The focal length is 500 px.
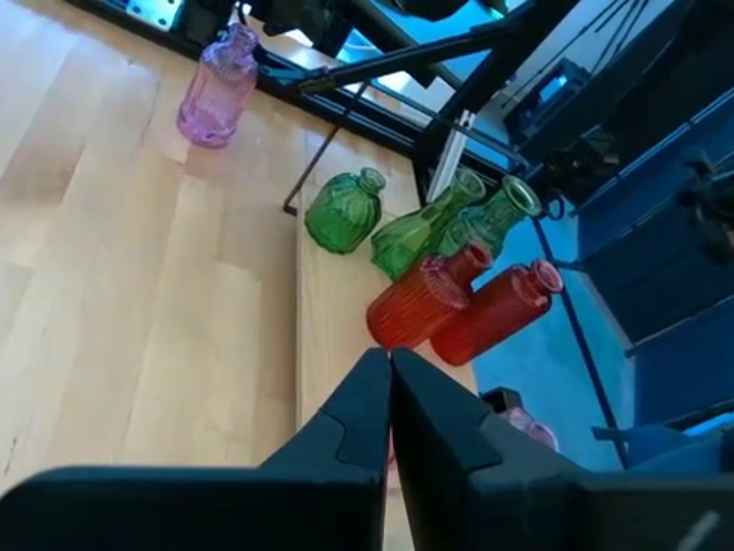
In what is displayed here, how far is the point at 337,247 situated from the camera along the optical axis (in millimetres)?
492

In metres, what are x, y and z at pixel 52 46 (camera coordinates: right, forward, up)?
(-0.328, 0.497, 0.239)

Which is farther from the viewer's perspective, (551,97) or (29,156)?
(551,97)

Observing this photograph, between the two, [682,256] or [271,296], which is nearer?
[271,296]

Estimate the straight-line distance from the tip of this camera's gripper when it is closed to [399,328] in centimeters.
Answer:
34.8

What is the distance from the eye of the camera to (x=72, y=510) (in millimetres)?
34

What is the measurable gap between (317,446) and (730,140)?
306.8 centimetres

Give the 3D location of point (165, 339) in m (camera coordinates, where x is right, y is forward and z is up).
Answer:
(-0.166, 0.399, -0.052)

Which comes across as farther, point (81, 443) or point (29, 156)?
point (29, 156)

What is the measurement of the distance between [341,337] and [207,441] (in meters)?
0.14

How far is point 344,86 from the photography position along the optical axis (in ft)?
2.45

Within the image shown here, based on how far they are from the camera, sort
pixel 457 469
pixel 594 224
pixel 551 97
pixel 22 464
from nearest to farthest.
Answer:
pixel 457 469
pixel 22 464
pixel 594 224
pixel 551 97

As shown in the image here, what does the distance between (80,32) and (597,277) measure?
2.86 metres

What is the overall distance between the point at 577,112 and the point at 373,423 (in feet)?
11.16

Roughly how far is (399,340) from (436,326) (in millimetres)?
36

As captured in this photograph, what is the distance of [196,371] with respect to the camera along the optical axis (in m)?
0.40

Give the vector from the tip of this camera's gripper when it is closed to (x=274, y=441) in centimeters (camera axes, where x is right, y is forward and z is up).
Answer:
(-8.1, 29.5, -11.7)

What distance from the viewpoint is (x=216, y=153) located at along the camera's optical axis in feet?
1.80

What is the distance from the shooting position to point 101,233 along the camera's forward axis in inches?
16.37

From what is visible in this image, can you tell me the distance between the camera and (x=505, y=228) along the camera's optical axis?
503 mm

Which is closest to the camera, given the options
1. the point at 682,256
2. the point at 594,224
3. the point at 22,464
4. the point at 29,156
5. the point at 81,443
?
the point at 22,464

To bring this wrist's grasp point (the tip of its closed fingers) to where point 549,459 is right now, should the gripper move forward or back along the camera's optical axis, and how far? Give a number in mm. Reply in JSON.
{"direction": "back", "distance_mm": 48}

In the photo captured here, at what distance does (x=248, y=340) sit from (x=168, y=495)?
1.380 ft

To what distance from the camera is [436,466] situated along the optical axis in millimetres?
71

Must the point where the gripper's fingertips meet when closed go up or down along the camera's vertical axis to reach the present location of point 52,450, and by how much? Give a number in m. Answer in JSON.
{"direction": "down", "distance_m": 0.095}

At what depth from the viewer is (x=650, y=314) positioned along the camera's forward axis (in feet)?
8.39

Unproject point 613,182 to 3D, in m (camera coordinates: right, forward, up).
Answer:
(1.534, 3.164, 0.577)
